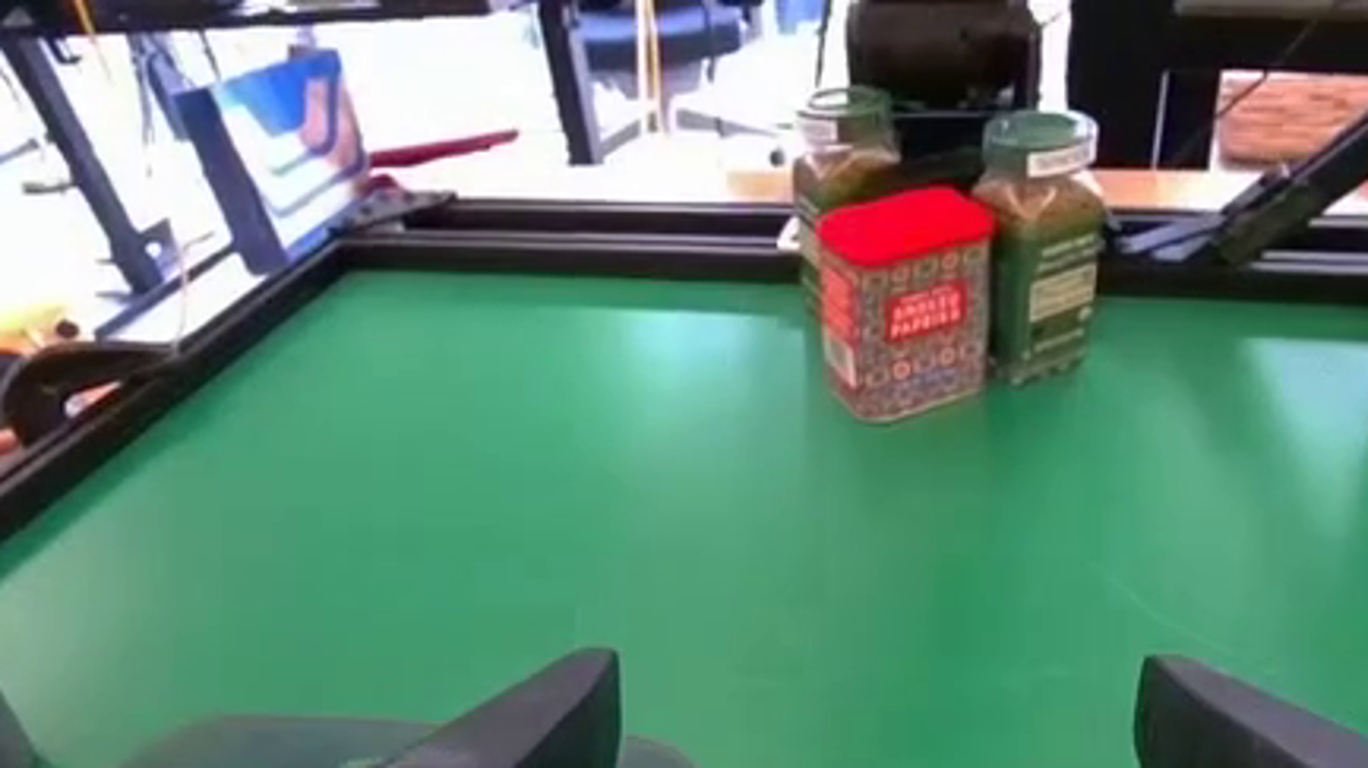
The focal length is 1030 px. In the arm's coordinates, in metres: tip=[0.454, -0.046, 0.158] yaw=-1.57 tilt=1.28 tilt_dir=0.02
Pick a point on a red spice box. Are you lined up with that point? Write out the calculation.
Red spice box: pixel (908, 238)
Going straight down, the gripper lands: below the image
Error right in the image ≈ 0.032 m
Error up in the image ≈ 0.315 m
Image right, in the arm's axes = (cos(yaw), sin(yaw)) = (cos(-1.57), sin(-1.57)) = (0.001, -1.000)
Image up, in the arm's axes = (-sin(yaw), cos(yaw)) = (1.000, 0.001)
Move = error right × image right + error up × image up = 0.032 × (0.001, -1.000) + 0.315 × (1.000, 0.001) = (0.315, -0.032) m
New position = tip + move = (0.454, -0.046) + (0.315, -0.032) = (0.769, -0.078) m
Length of the move = √(0.315² + (-0.032)²) = 0.317 m
Lined up (within 0.02 m)? 0.317 ≥ 0.02, so no
